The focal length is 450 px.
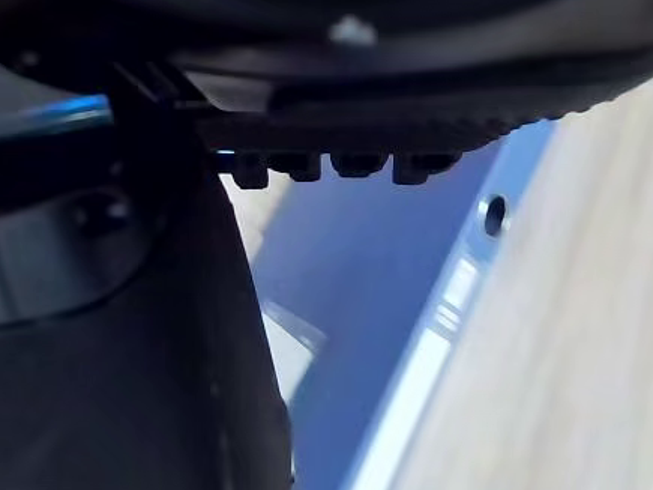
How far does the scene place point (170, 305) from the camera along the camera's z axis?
52mm

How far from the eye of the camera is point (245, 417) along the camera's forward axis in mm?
66

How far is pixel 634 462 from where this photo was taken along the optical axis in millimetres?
177

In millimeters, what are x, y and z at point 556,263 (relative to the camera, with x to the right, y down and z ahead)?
(112, 10, 232)

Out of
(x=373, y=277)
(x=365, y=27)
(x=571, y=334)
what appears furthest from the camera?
(x=373, y=277)

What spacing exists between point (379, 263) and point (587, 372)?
105mm

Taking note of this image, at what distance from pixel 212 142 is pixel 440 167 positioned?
4.6 centimetres

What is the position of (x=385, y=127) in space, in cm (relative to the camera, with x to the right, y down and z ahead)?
(0.9, -1.8, 7.0)

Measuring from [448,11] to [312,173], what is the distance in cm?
5.3

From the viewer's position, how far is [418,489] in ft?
0.732

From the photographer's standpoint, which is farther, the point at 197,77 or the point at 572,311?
the point at 572,311

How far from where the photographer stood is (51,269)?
0.145 feet

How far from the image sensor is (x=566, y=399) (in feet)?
0.658

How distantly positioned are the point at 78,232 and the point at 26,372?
1.7cm

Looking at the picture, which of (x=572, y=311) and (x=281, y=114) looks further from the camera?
(x=572, y=311)

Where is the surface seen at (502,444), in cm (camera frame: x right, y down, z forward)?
(7.9, 9.0, 20.9)

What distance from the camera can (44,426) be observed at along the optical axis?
0.161 ft

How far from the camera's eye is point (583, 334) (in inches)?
8.22

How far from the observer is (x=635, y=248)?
212 mm

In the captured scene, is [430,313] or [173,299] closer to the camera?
[173,299]

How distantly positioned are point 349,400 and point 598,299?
0.122 m

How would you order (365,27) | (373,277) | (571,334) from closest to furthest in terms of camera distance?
(365,27), (571,334), (373,277)

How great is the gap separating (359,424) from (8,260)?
0.195 meters
